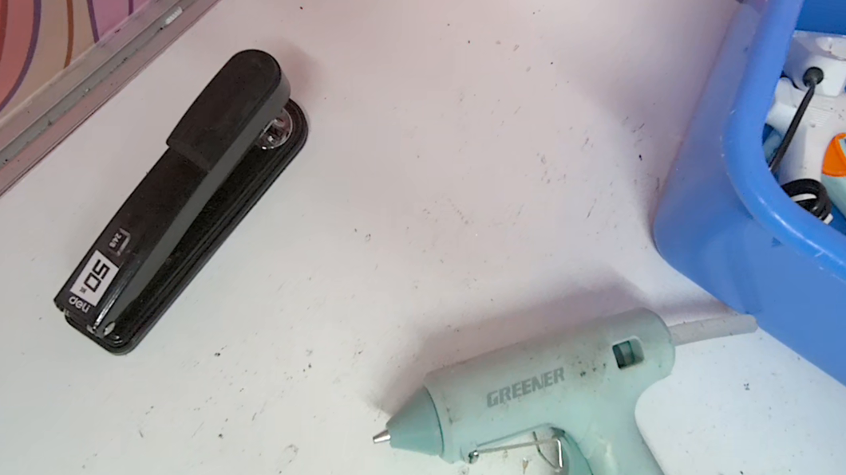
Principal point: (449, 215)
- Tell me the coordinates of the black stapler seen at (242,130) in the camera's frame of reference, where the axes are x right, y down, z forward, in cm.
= (-10.3, -3.7, 25.8)
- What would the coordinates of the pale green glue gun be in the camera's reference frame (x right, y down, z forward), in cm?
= (5.7, 8.1, 27.4)
